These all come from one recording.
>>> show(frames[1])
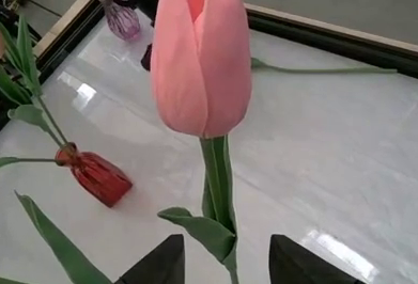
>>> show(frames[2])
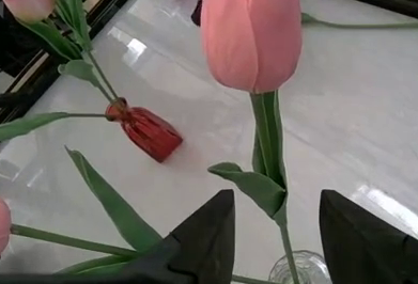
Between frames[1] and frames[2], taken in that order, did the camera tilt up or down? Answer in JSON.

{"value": "down"}

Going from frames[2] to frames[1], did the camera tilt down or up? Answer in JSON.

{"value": "up"}

